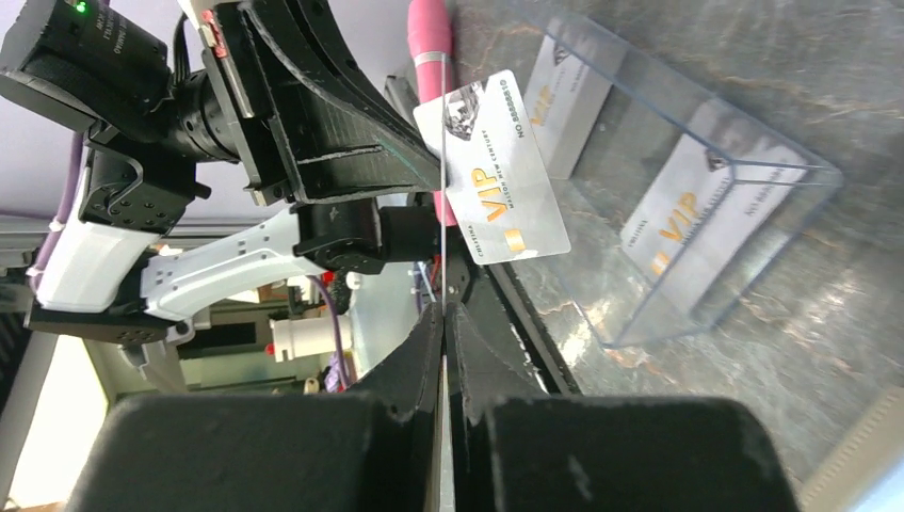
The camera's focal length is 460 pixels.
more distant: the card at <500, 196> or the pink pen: pink pen
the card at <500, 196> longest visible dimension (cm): 9
